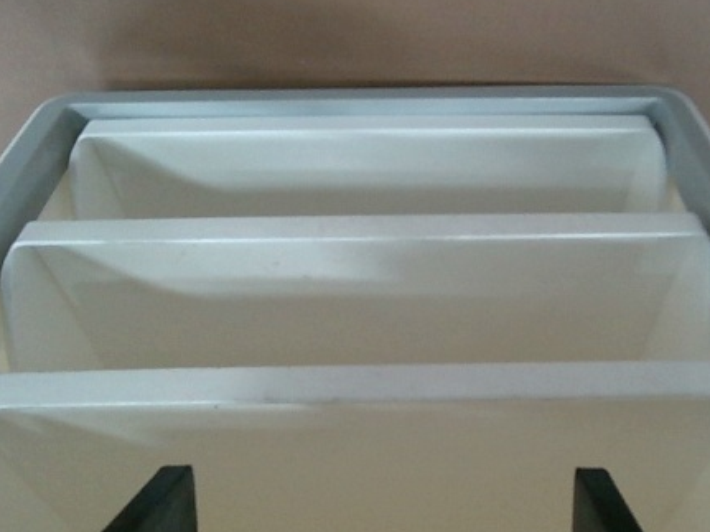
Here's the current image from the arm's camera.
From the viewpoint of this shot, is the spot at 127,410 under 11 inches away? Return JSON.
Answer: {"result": true}
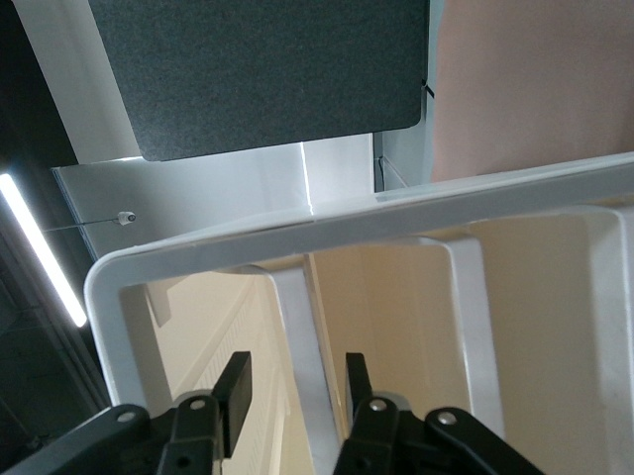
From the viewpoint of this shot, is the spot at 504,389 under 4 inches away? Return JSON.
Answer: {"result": false}
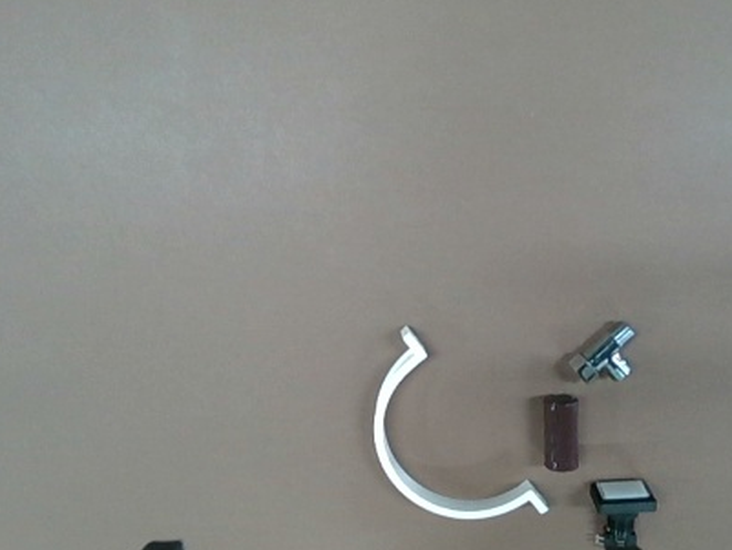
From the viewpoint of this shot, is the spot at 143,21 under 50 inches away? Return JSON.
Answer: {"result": true}
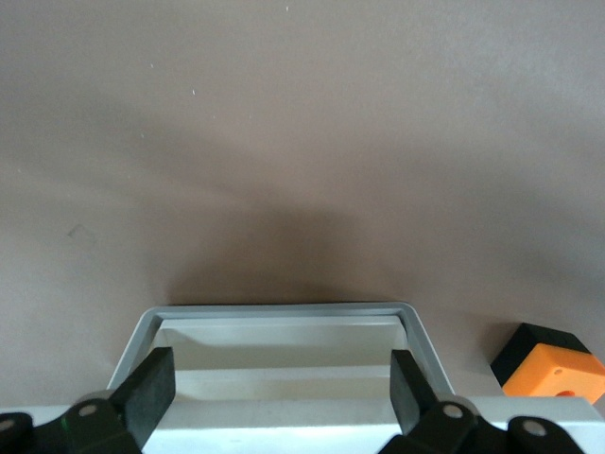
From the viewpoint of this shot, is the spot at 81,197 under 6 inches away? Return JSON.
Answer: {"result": false}
